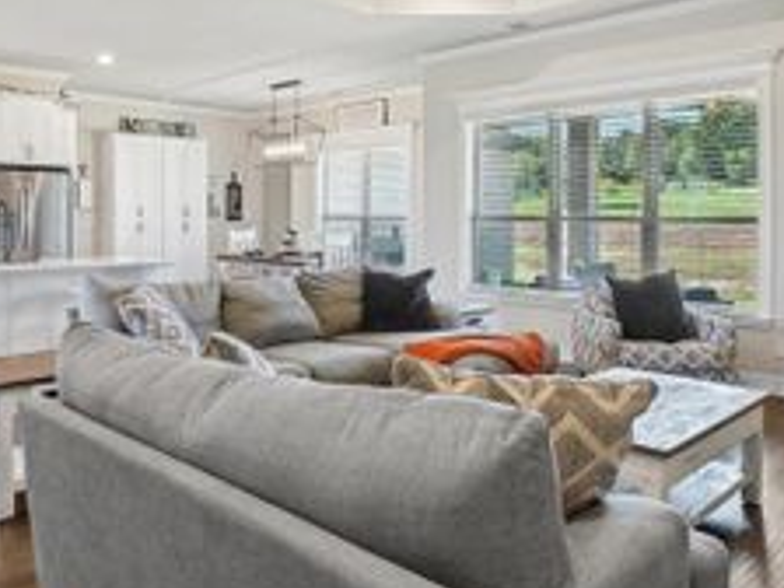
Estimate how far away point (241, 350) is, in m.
2.510
